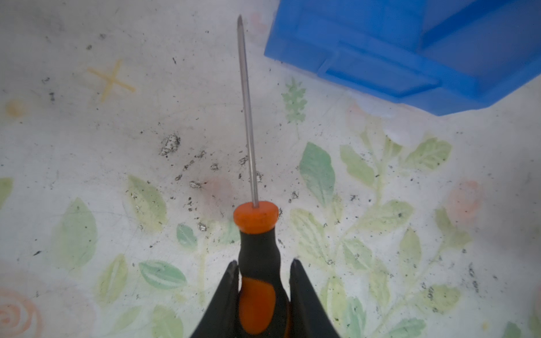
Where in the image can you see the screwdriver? (258,283)
